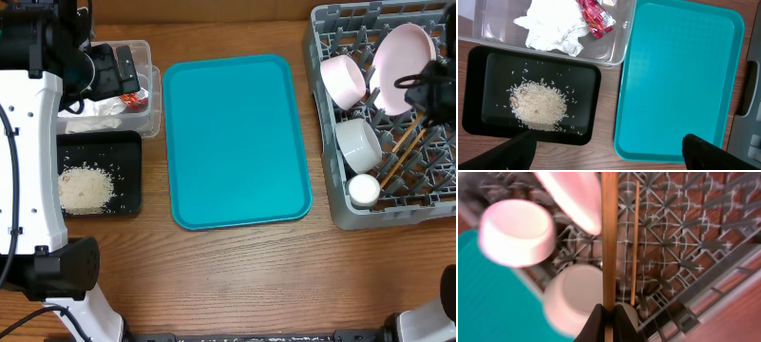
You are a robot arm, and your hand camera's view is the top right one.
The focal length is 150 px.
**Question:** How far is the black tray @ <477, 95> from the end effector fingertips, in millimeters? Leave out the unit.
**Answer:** 386

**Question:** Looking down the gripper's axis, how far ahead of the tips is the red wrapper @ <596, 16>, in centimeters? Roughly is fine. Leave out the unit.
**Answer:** 30

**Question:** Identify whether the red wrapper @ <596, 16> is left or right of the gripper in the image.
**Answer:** left

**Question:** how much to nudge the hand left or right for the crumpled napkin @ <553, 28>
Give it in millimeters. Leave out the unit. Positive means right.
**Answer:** -123

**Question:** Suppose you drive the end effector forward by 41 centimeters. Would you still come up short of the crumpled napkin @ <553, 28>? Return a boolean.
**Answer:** False

